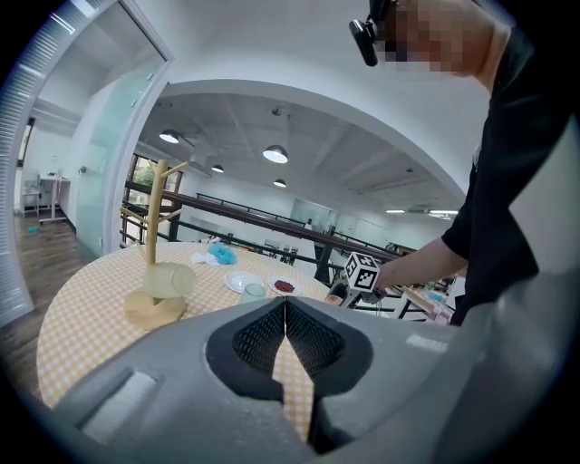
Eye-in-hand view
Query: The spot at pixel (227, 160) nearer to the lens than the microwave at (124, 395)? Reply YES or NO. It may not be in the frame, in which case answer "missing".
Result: missing
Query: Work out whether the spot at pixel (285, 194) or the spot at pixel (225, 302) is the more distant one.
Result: spot at pixel (285, 194)
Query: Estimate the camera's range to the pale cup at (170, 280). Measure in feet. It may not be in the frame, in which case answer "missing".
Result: 0.6
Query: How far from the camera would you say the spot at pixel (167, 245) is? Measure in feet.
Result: 1.8
